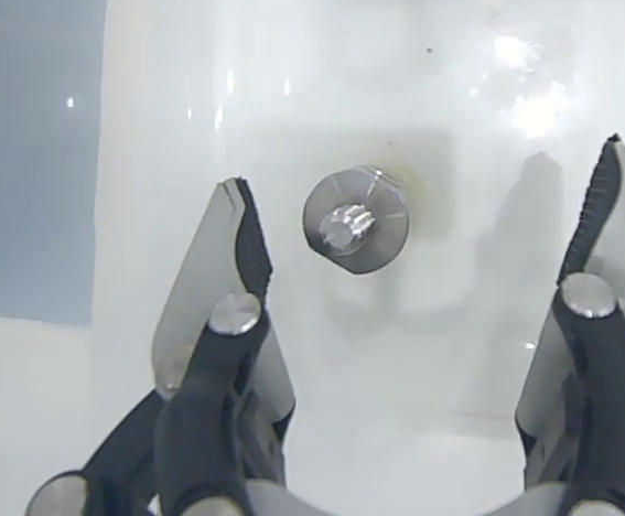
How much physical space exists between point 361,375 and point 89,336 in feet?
0.299

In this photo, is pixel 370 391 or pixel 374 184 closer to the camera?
pixel 374 184

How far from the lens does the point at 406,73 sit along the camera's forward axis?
156mm

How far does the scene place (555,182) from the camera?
15.0 centimetres

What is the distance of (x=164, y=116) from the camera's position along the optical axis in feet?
0.589

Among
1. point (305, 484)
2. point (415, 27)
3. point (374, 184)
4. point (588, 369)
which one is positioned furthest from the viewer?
point (305, 484)

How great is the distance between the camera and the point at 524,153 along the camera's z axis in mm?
151

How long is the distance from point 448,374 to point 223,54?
0.126m

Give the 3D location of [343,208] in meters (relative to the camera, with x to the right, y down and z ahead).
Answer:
(0.007, -0.011, 0.126)

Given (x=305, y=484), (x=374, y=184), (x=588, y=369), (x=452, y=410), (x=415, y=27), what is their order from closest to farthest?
(x=588, y=369) → (x=374, y=184) → (x=415, y=27) → (x=452, y=410) → (x=305, y=484)

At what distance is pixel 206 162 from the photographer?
0.179 m

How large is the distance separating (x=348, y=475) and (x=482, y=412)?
0.167 feet

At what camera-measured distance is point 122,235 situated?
7.55 inches

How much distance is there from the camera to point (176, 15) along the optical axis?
0.171 m

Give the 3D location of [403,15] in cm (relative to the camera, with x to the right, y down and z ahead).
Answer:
(2.6, -7.4, 15.2)

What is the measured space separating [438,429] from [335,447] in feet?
0.116

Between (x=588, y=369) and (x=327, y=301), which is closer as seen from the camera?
(x=588, y=369)

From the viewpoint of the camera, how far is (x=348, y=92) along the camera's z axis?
0.531ft

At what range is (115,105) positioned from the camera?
183 mm

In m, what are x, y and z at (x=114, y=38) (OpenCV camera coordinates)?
(-0.064, -0.071, 0.178)

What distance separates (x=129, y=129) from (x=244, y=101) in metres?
0.039

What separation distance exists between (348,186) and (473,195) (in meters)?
0.052
